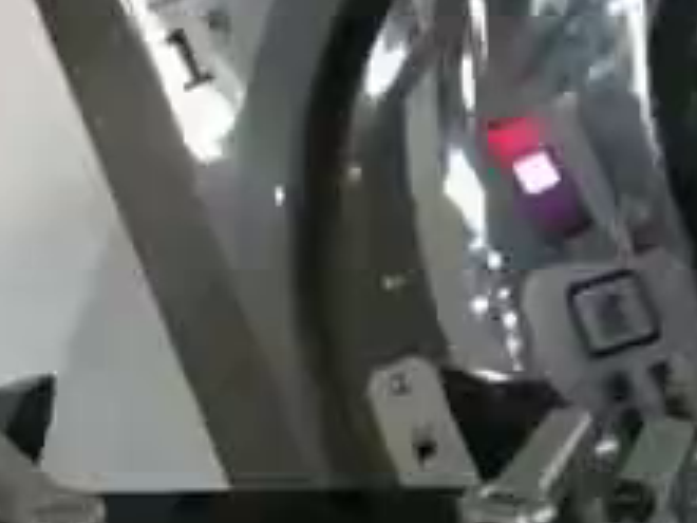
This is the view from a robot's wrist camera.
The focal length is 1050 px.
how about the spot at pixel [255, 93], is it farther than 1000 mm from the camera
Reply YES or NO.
NO

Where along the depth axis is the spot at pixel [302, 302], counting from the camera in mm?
Looks like 524 mm.

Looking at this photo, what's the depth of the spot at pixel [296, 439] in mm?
Maybe 531 mm.

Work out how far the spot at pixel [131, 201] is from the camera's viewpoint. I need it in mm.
Estimated at 546 mm.

